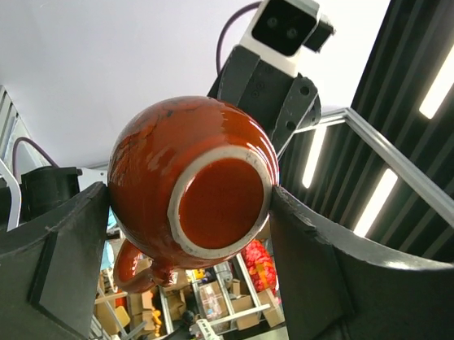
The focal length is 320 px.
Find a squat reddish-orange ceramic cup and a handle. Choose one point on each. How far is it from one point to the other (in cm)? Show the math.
Squat reddish-orange ceramic cup: pixel (194, 167), depth ≈ 12.2 cm
Handle: pixel (165, 276), depth ≈ 14.1 cm
Gap across the image ≈ 5.2 cm
Depth gap = 14.1 − 12.2 = 1.9 cm
Total distance = √(gap across the image² + depth gap²) = √(5.2² + 1.9²) = 5.5 cm
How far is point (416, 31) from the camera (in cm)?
196.6
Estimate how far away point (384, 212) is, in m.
2.562
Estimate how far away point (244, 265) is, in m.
3.868
